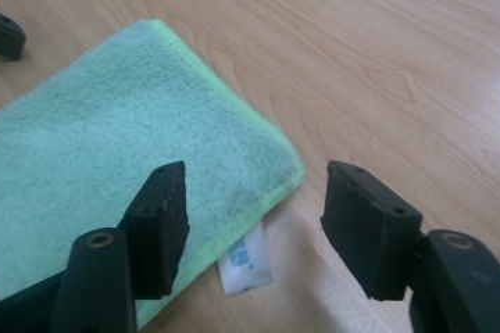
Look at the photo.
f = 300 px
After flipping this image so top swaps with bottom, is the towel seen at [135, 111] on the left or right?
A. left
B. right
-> A
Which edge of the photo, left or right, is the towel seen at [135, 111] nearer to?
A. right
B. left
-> B
